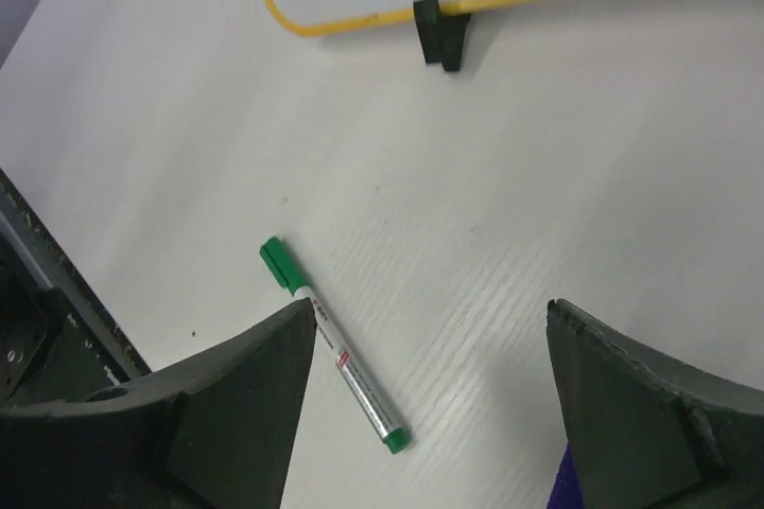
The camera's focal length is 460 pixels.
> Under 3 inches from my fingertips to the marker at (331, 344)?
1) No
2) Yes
1) No
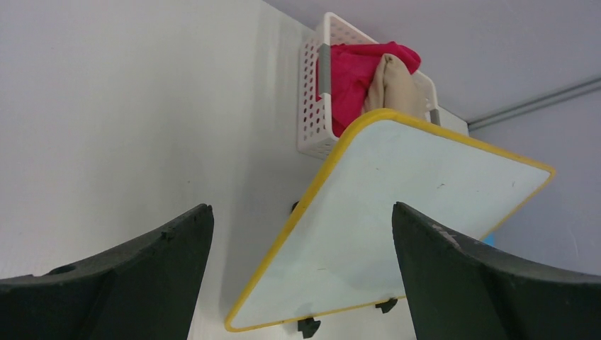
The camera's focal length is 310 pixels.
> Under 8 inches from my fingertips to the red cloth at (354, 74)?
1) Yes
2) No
2) No
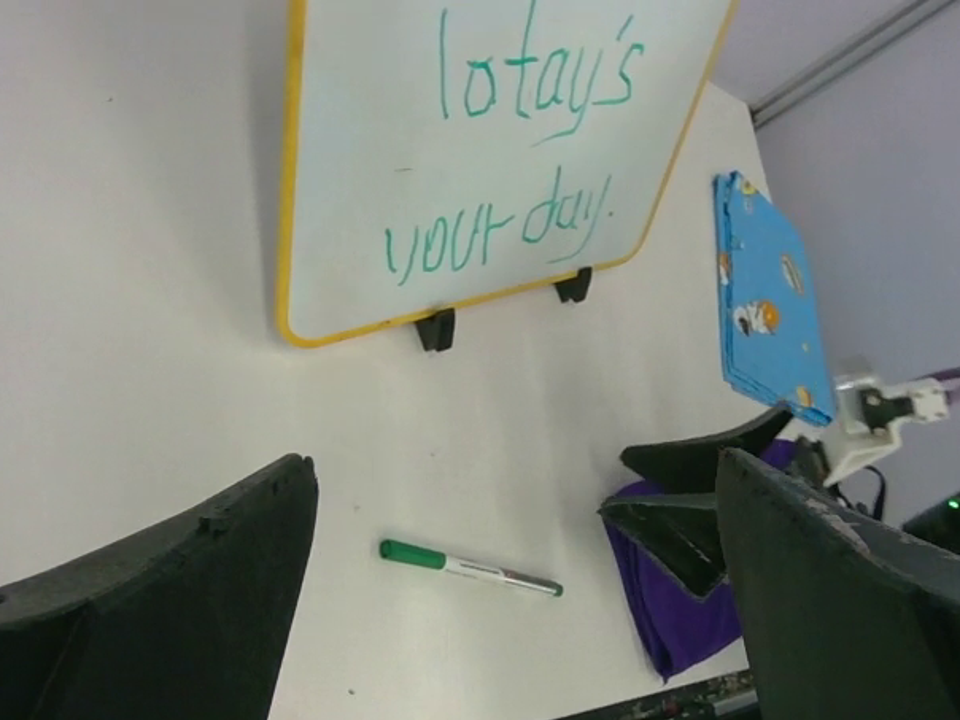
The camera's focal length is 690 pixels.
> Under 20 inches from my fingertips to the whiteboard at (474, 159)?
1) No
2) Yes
2) Yes
